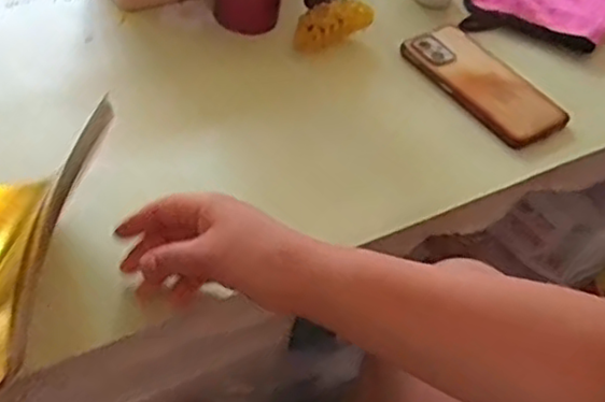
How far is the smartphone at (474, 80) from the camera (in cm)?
69.2
